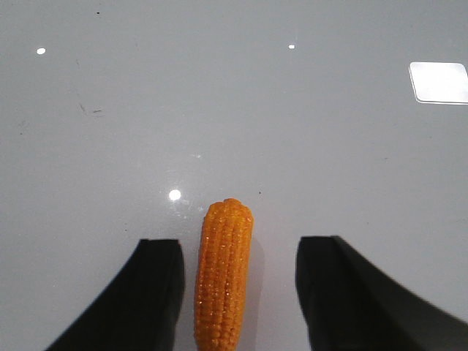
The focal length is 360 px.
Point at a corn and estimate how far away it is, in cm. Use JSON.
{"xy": [228, 223], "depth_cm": 31.2}
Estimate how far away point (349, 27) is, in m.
0.529
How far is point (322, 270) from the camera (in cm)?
10.3
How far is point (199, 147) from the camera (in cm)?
41.6
